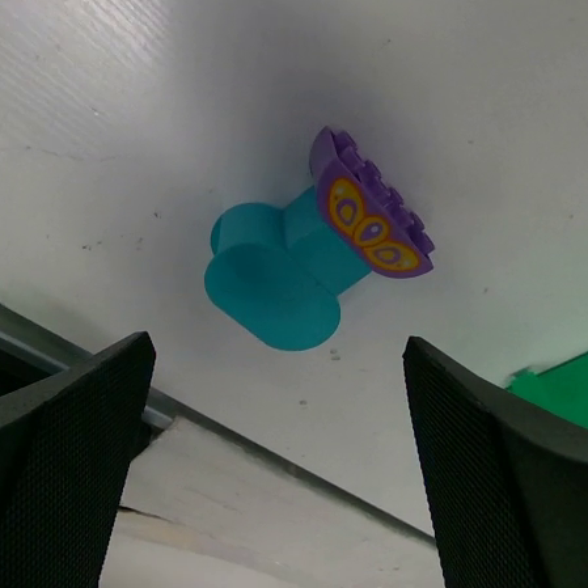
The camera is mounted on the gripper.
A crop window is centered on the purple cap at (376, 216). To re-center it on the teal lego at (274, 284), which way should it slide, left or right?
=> left
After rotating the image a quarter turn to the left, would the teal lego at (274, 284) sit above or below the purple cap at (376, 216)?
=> below
